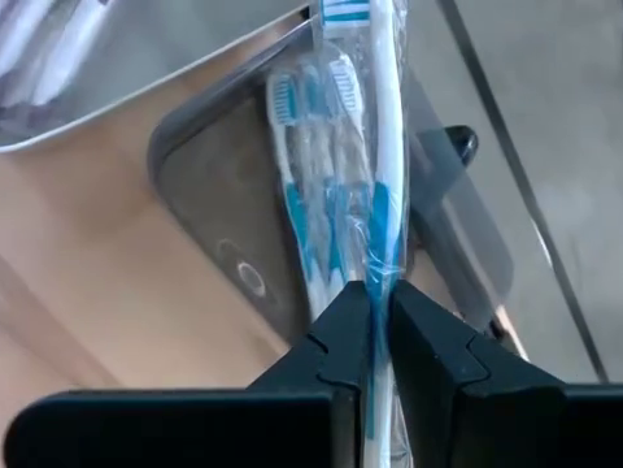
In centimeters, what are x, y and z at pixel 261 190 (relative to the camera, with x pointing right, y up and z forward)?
(-3.0, 2.7, 26.8)

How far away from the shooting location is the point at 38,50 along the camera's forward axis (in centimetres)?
18.5

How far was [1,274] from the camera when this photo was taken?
21.2 centimetres

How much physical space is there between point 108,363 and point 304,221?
131 millimetres

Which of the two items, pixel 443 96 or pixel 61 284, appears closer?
pixel 61 284

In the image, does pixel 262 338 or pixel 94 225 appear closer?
pixel 94 225

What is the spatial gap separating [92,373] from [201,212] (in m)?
0.10

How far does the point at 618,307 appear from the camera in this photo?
2.02 metres

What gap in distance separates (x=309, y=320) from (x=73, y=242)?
14.5cm

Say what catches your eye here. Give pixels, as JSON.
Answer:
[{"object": "blue toothbrush", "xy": [379, 155]}]

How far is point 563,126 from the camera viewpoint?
1.78m

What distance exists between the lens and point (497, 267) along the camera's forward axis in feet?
0.87

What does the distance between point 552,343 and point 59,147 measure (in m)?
2.03

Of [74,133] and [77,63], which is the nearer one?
[77,63]

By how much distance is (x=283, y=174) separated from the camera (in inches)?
10.41

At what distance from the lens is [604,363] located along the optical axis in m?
1.97

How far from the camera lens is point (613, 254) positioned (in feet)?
6.50

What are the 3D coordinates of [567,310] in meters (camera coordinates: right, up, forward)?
(1.167, -0.346, 1.823)
